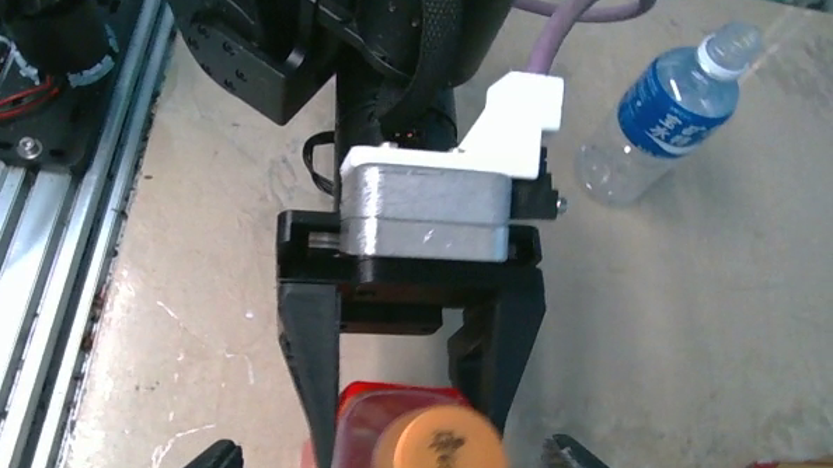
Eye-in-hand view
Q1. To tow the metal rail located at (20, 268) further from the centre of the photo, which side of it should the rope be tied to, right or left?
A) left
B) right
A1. A

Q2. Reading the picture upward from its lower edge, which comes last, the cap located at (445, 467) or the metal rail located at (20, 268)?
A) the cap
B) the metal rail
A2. B

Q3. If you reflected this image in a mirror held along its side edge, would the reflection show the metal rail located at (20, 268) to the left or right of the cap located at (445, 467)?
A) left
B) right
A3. B

